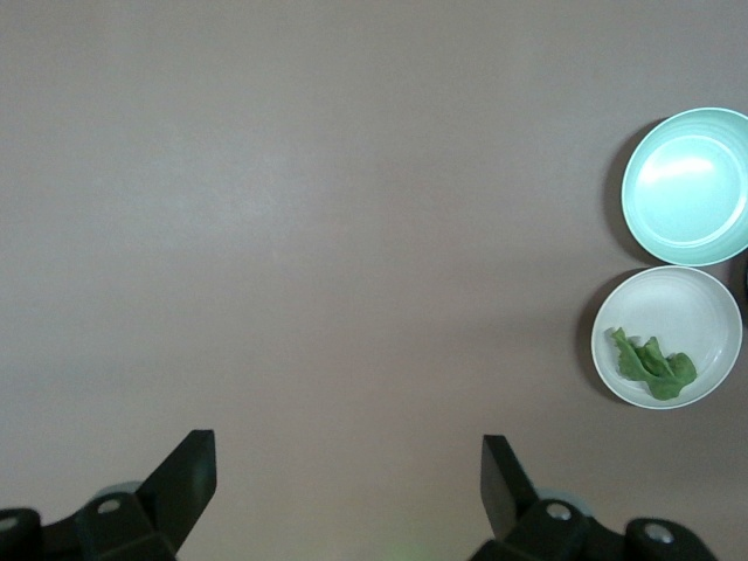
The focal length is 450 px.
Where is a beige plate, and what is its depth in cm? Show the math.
Pixel: (686, 300)
Edges: (612, 391), (720, 283)
Span in pixels = sqrt((720 - 612)^2 + (391 - 283)^2) = 153 px
True span ≈ 20.0 cm
Depth = focal length * true span / span in pixels = 450 * 20.0 / 153 = 58.8 cm
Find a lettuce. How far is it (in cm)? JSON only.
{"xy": [653, 366], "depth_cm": 59.7}
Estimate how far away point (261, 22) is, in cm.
58.0
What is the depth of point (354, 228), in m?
0.614
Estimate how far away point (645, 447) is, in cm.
64.8
